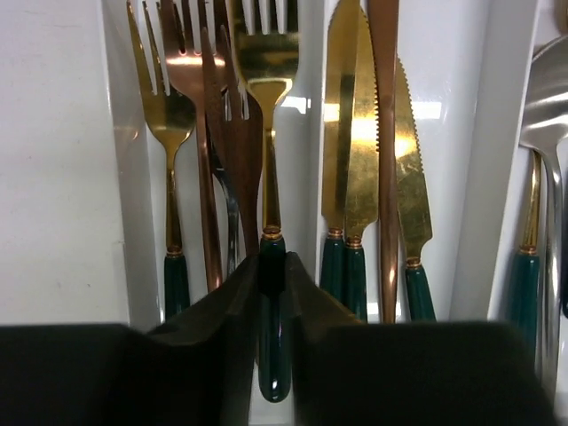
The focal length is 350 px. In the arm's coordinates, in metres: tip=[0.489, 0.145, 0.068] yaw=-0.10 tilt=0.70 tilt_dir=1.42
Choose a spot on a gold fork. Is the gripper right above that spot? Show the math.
Gold fork: at (267, 57)
Spot straight below the gripper: (273, 260)
Gap right in the image ≈ -0.001 m
Gap up in the image ≈ 0.079 m
Image right, in the arm's axes = (cos(yaw), sin(yaw)) = (cos(-0.10), sin(-0.10)) = (0.995, -0.100)
Image up, in the arm's axes = (-sin(yaw), cos(yaw)) = (0.100, 0.995)
Move = gap right · image right + gap up · image up = -0.001 · (0.995, -0.100) + 0.079 · (0.100, 0.995) = (0.007, 0.079) m
Target = tip + move = (0.489, 0.145) + (0.007, 0.079) = (0.496, 0.224) m
Length of the move = √(0.007² + 0.079²) = 0.079 m
Lined up (within 0.02 m)? 0.079 ≥ 0.02, so no
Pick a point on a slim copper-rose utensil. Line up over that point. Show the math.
Slim copper-rose utensil: at (387, 170)
Spot straight below the gripper: (273, 260)
Gap right in the image ≈ 0.055 m
Gap up in the image ≈ 0.036 m
Image right, in the arm's axes = (cos(yaw), sin(yaw)) = (cos(-0.10), sin(-0.10)) = (0.995, -0.100)
Image up, in the arm's axes = (-sin(yaw), cos(yaw)) = (0.100, 0.995)
Move = gap right · image right + gap up · image up = 0.055 · (0.995, -0.100) + 0.036 · (0.100, 0.995) = (0.058, 0.030) m
Target = tip + move = (0.489, 0.145) + (0.058, 0.030) = (0.547, 0.175) m
Length of the move = √(0.058² + 0.030²) = 0.065 m
Lined up before the move (within 0.02 m)? 0.065 ≥ 0.02, so no
